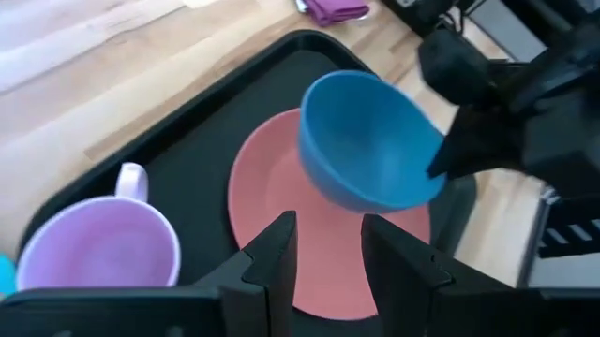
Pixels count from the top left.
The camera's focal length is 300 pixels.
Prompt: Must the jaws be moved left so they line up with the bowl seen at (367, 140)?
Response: no

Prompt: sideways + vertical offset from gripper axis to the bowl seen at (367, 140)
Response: right 5.8 cm and down 2.4 cm

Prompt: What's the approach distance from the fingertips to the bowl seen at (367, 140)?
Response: 21.7 cm

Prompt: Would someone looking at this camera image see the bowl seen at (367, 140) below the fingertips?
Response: no

